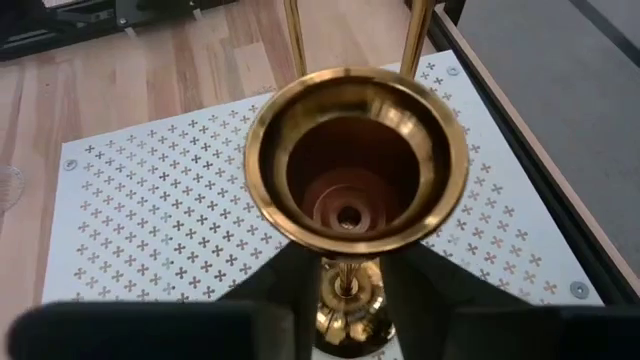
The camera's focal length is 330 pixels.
Less than 90cm from the camera: is that where the spot at (240, 26) is? (Y/N)
Y

If I'm looking through this camera, how far away is the spot at (144, 96)? Report lengths in cm. No need to be exact. Use a full sentence.
Seen from the camera, the spot at (144, 96) lies at a depth of 44cm.

Next, the distance between the spot at (252, 37) and the spot at (281, 184). Report lengths in cm. No need to be exact. Use a full sentence.
distance from the spot at (252, 37) to the spot at (281, 184) is roughly 47cm

Calculate the distance from the spot at (284, 62) to the spot at (408, 243). Report lengths in cm. No need to be exact. Use a full sentence.
Measured in 3D, the distance from the spot at (284, 62) to the spot at (408, 243) is 44cm.

Could you check if the spot at (408, 243) is closer to the camera than 3cm? (Y/N)
N

Please tell me the depth of the spot at (252, 37) as seen from the camera. Report lengths in cm. No need to be exact. Use a full sentence.
Along the camera's viewing axis, the spot at (252, 37) is 48cm out.

